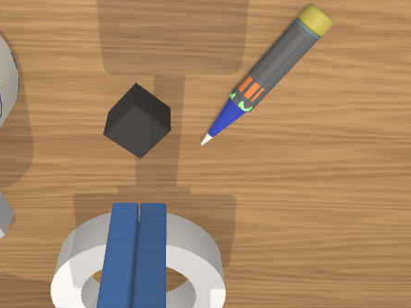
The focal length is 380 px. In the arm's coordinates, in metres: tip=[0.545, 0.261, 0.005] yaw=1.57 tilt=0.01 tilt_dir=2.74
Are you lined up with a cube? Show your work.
Cube: at (137, 121)
Going straight down, the gripper lands at: (146, 132)
Error right in the image ≈ -0.004 m
Error up in the image ≈ 0.006 m
Image right, in the arm's axes = (cos(yaw), sin(yaw)) = (cos(1.57), sin(1.57)) = (0.001, 1.000)
Image up, in the arm's axes = (-sin(yaw), cos(yaw)) = (-1.000, 0.001)
Move = error right × image right + error up × image up = -0.004 × (0.001, 1.000) + 0.006 × (-1.000, 0.001) = (-0.006, -0.004) m
Target = tip + move = (0.545, 0.261) + (-0.006, -0.004) = (0.539, 0.257) m
Distance to move = √((-0.006)² + (-0.004)²) = 0.007 m
Lined up (within 0.02 m)? 0.007 < 0.02, so yes
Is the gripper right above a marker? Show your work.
Marker: at (273, 66)
Going straight down, the gripper lands at: (146, 132)
Error right in the image ≈ 0.058 m
Error up in the image ≈ 0.031 m
Image right, in the arm's axes = (cos(yaw), sin(yaw)) = (cos(1.57), sin(1.57)) = (0.001, 1.000)
Image up, in the arm's axes = (-sin(yaw), cos(yaw)) = (-1.000, 0.001)
Move = error right × image right + error up × image up = 0.058 × (0.001, 1.000) + 0.031 × (-1.000, 0.001) = (-0.031, 0.058) m
Target = tip + move = (0.545, 0.261) + (-0.031, 0.058) = (0.514, 0.319) m
Distance to move = √((-0.031)² + 0.058²) = 0.066 m
Lined up (within 0.02 m)? 0.066 ≥ 0.02, so no
